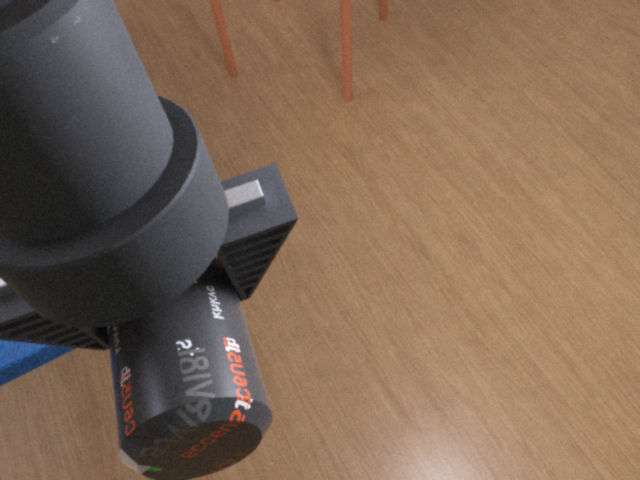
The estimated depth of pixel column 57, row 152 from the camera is 15.2 centimetres.
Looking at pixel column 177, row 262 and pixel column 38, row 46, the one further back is pixel column 177, row 262.
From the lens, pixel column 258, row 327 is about 136.8 centimetres away.
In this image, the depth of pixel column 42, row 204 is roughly 16.2 centimetres.
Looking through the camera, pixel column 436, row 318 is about 135.1 centimetres away.
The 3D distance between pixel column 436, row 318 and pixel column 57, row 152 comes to 126.4 centimetres.
